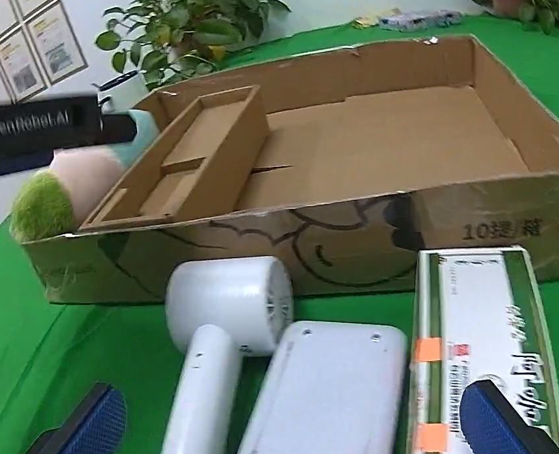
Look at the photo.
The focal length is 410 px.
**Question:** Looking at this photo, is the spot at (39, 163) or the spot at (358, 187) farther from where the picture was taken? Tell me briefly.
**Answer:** The spot at (358, 187).

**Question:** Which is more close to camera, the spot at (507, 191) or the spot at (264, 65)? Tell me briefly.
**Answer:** The spot at (507, 191).

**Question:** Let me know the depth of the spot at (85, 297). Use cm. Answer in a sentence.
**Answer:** It's about 30.0 cm away.

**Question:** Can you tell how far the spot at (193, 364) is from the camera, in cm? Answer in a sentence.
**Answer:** That's 18.0 cm.

